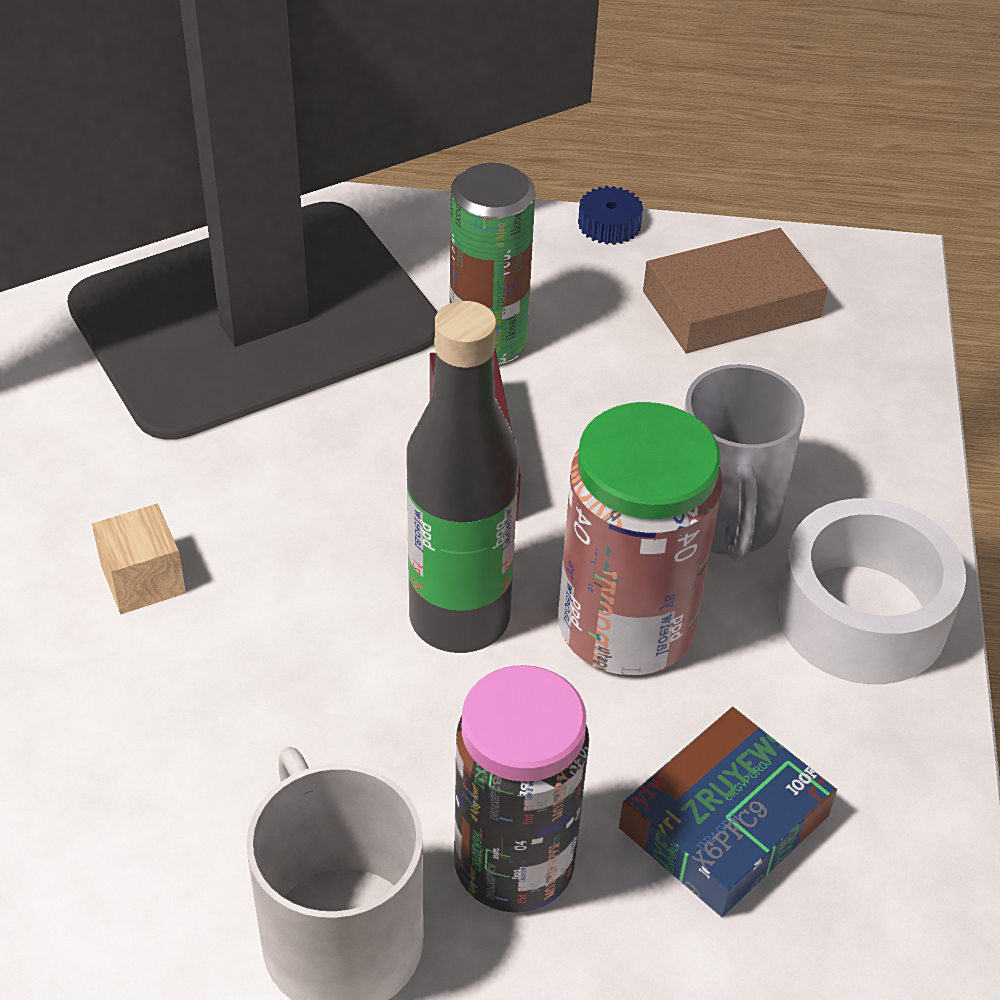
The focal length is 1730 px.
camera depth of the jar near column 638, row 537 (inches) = 35.3
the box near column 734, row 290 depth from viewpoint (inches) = 46.3
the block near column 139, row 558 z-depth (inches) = 38.9
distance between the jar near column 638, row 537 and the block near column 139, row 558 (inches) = 11.6
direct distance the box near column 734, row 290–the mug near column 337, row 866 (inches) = 19.6
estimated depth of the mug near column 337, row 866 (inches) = 35.3
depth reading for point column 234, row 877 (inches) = 35.4
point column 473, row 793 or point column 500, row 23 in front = point column 473, row 793
